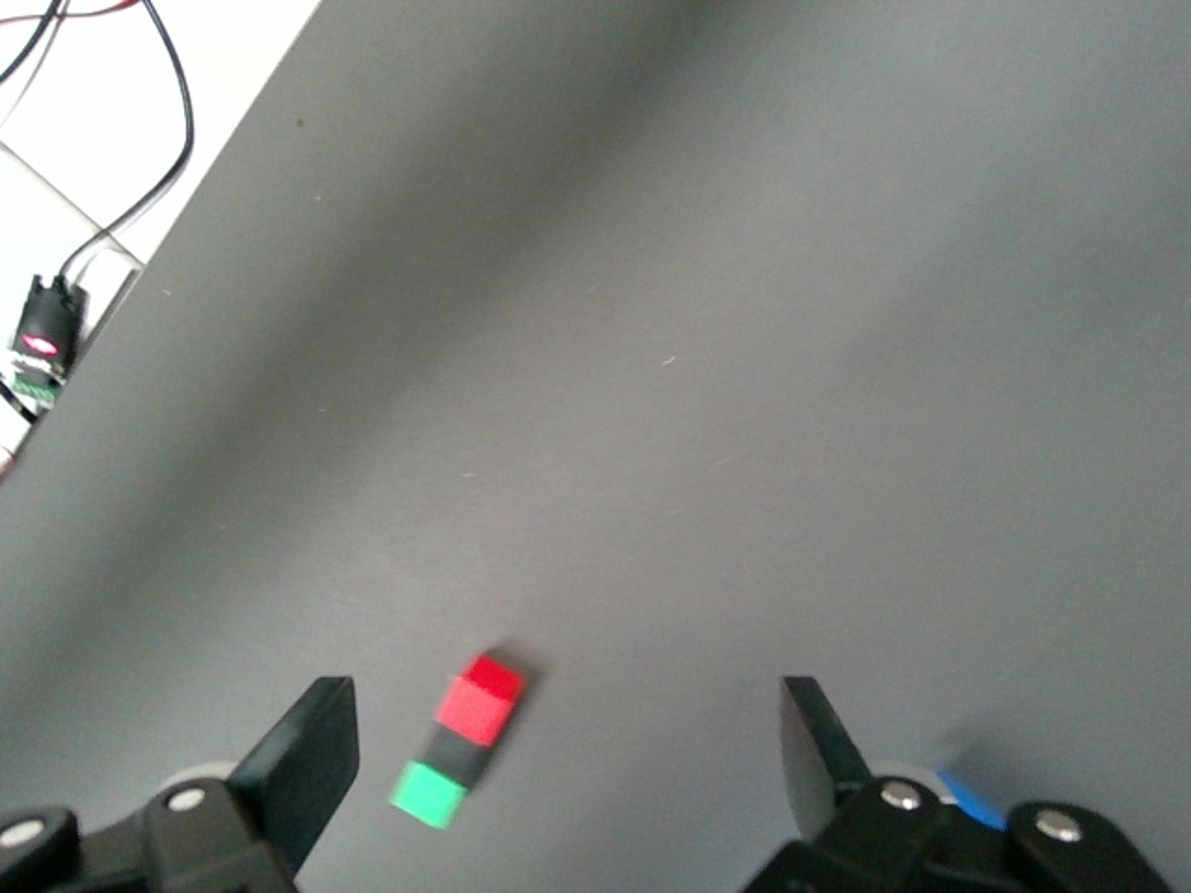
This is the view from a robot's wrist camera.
In the real world, how wide is the green cube @ (428, 795) (m)?
Around 0.039m
Depth reading at the green cube @ (428, 795) (m)?
Around 0.455m
